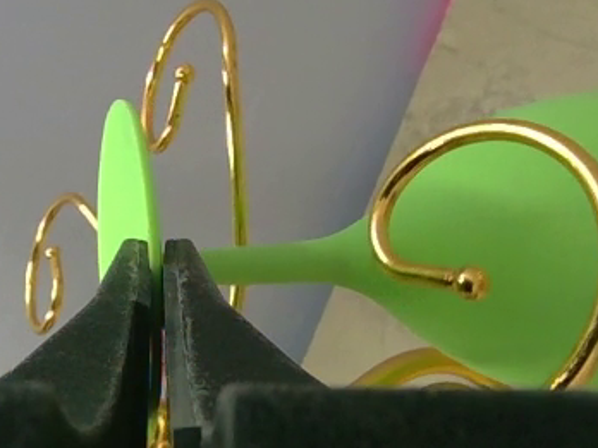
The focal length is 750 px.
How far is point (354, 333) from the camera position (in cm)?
64.6

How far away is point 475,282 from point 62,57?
1.461ft

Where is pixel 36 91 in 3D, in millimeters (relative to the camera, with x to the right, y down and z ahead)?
(-195, -98, 528)

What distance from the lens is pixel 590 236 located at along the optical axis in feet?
0.531

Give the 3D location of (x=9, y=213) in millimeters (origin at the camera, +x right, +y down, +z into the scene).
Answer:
(-223, -7, 550)

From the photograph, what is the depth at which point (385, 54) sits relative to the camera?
25.98 inches

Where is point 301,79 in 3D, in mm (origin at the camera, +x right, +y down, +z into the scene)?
(0, -121, 631)

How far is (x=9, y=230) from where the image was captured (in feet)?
1.819

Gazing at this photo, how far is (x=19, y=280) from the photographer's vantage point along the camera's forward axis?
1.880ft

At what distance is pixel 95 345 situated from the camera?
8.9 centimetres

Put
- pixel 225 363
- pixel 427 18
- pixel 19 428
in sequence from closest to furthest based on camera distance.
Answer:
pixel 19 428 → pixel 225 363 → pixel 427 18

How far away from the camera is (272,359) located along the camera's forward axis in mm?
88

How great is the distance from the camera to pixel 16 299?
0.577 meters

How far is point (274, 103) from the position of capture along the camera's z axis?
0.626 meters

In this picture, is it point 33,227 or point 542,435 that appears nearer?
point 542,435

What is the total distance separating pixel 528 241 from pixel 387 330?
46.0 centimetres

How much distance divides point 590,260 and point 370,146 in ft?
1.733

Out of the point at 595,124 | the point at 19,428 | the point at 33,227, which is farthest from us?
the point at 33,227

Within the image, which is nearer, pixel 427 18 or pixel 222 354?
pixel 222 354

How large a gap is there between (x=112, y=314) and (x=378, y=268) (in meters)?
0.081

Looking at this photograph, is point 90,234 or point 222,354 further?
point 90,234

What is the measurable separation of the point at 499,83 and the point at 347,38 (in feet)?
0.435

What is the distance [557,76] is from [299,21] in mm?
199
